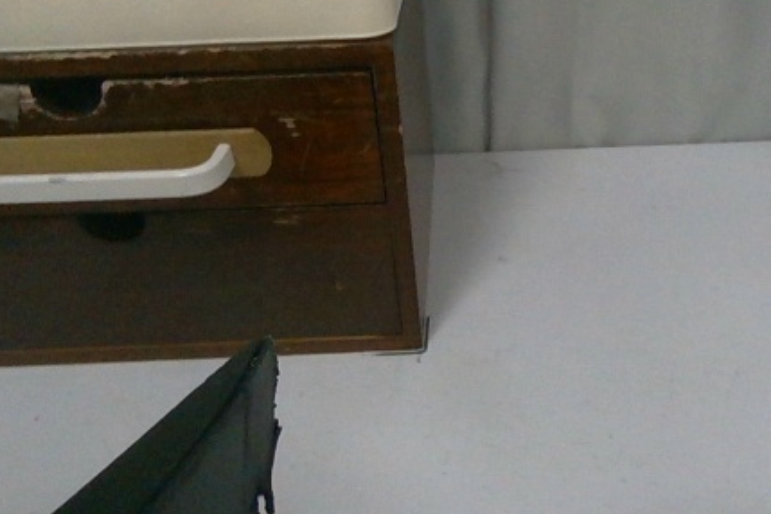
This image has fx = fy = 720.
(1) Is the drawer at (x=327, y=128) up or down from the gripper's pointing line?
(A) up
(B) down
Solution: B
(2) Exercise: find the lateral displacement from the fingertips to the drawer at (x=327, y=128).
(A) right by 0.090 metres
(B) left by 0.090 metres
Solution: B
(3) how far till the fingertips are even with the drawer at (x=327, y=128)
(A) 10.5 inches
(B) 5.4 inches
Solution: A
